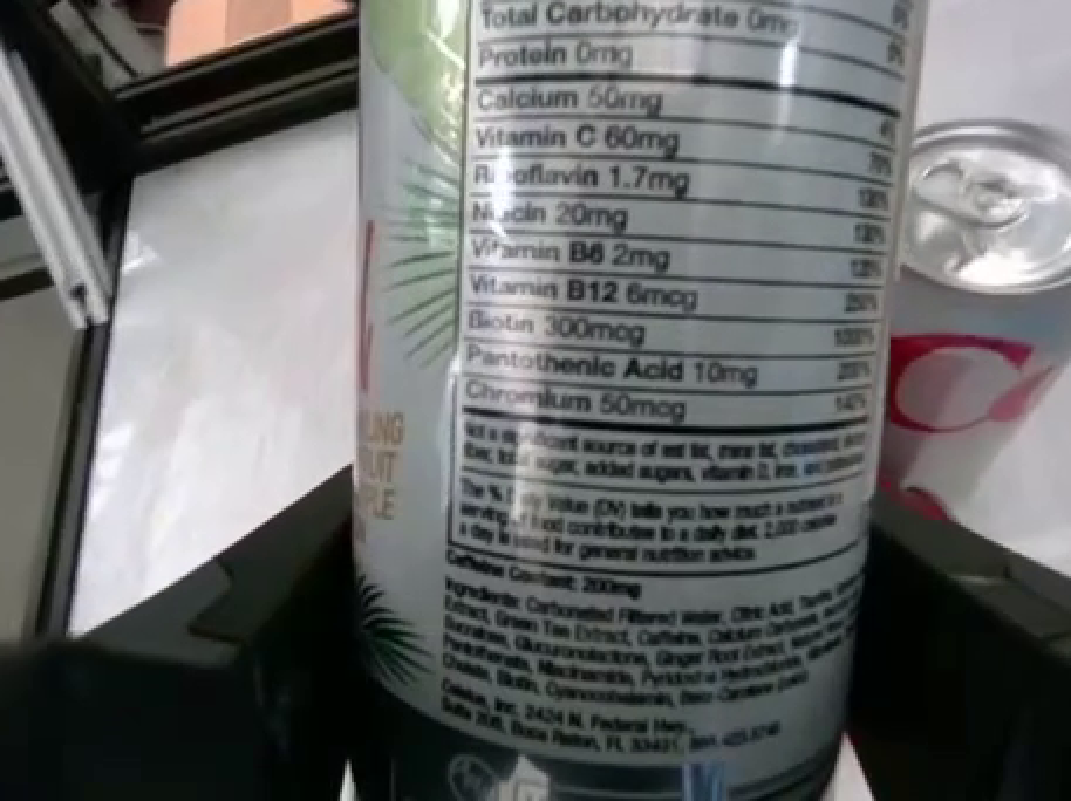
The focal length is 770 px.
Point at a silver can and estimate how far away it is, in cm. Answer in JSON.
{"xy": [633, 310], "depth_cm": 6.3}
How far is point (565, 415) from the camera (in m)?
0.06
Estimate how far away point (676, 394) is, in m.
0.06
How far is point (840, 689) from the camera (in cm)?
7.7
